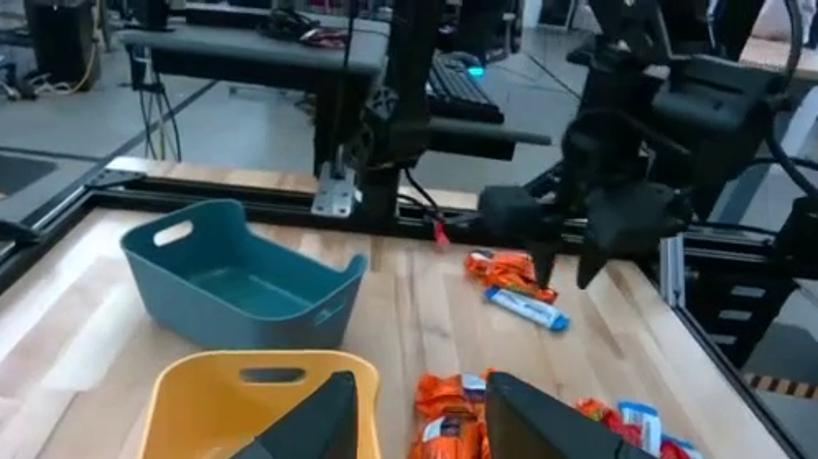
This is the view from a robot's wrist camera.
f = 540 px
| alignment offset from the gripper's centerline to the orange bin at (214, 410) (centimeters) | left by 12.4, then down by 14.5 |
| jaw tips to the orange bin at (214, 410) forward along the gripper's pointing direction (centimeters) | 23.0 |
